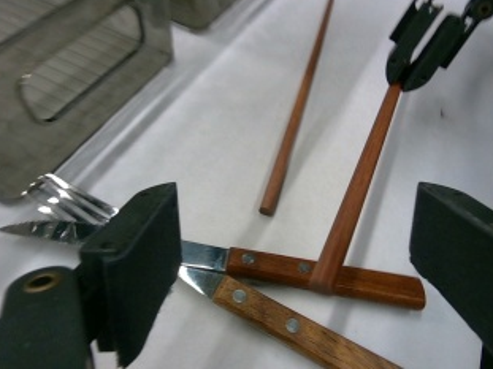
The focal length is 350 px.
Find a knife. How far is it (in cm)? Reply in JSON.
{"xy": [376, 285], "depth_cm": 16.6}
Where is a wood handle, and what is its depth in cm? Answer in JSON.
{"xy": [308, 338], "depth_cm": 14.9}
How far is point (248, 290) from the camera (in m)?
0.156
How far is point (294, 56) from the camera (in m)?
0.277
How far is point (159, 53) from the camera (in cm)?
23.2
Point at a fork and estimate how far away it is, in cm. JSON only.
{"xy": [68, 205], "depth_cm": 18.0}
